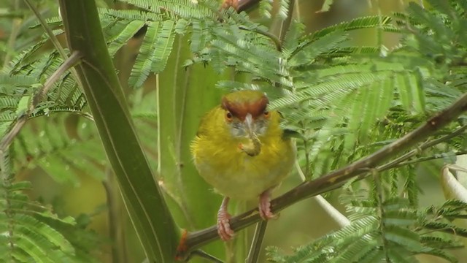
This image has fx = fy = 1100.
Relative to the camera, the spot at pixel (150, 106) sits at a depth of 80.8cm.
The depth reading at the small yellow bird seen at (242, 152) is 65.1cm.
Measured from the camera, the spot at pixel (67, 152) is 76.0cm away.
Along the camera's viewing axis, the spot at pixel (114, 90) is 52.8cm out.
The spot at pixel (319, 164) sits 59.1cm from the camera.
